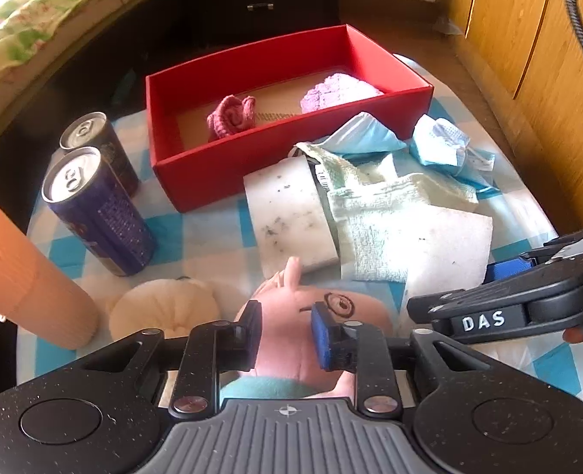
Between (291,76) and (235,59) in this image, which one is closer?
(235,59)

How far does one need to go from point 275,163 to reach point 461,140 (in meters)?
0.175

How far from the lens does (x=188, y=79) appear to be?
35.6 centimetres

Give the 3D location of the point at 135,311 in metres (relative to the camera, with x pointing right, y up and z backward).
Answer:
(-0.102, -0.049, -0.189)

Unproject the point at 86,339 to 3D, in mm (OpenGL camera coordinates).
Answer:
(-172, -86, -221)

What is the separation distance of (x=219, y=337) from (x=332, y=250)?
5.96 inches

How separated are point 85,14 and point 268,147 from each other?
605mm

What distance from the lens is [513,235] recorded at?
263mm

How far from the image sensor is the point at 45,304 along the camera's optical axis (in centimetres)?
17.0

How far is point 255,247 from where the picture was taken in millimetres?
275

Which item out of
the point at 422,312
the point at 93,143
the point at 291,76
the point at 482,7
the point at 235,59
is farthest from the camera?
the point at 482,7

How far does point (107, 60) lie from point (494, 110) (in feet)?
3.382

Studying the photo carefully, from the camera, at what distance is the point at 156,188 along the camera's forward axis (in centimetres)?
31.9

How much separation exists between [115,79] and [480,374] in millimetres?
867

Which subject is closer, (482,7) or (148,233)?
(148,233)

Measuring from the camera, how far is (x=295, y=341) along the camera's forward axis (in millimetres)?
162

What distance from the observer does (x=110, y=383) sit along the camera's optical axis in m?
0.061

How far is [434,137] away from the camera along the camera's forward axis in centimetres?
25.6

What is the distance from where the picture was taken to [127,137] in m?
0.373

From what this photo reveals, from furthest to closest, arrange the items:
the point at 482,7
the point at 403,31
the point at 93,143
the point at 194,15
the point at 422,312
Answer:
the point at 403,31 → the point at 194,15 → the point at 482,7 → the point at 93,143 → the point at 422,312

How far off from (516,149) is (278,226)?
2.379ft

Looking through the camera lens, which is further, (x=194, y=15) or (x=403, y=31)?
(x=403, y=31)

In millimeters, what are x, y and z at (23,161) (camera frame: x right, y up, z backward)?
(-470, 131, -407)
